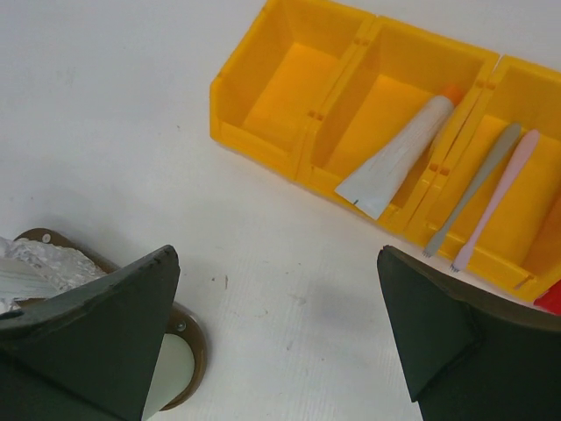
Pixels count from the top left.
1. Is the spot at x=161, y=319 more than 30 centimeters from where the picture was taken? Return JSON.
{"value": false}
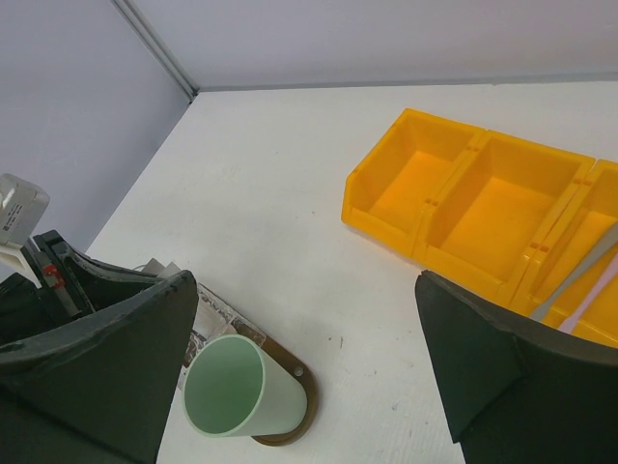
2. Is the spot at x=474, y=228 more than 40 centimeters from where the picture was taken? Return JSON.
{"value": true}
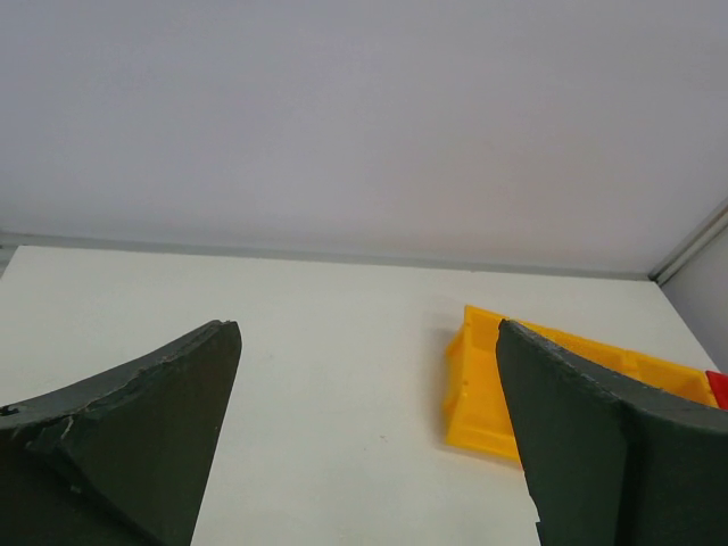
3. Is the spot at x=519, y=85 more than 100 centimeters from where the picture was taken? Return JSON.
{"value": false}
